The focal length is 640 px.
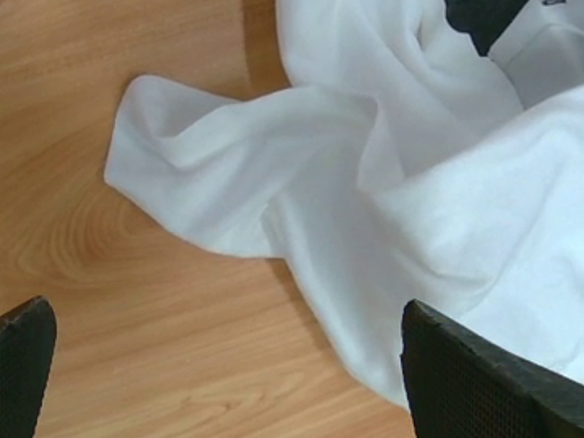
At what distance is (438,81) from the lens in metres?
0.218

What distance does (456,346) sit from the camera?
0.118m

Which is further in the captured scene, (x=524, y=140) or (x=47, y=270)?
(x=47, y=270)

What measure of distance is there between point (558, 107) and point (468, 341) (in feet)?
0.305

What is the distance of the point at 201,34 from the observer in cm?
22.8

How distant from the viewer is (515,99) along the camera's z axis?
22.7 cm

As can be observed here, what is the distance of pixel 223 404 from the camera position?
0.261m

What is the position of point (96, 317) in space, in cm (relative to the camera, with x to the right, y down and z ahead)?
(-7.5, 3.7, 23.4)

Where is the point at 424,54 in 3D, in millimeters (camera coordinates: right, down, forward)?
(44, -56, 222)

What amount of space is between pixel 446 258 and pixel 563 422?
0.103 meters

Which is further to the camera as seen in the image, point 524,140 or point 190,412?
point 190,412

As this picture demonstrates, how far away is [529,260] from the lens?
0.228 m

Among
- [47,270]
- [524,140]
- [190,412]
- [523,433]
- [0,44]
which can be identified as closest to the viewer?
[523,433]

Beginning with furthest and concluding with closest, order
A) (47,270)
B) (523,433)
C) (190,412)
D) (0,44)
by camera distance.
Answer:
1. (190,412)
2. (47,270)
3. (0,44)
4. (523,433)

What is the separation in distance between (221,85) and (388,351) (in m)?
0.115

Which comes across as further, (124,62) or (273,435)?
(273,435)

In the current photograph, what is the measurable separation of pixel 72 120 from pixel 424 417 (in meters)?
0.154

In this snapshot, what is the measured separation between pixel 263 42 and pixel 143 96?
0.052 metres

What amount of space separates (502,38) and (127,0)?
0.420 ft

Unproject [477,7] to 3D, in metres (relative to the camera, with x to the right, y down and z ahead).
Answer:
(0.061, -0.070, 0.219)

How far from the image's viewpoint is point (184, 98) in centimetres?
22.7

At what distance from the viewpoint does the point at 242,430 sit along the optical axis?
0.877 feet

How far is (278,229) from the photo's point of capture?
0.237m
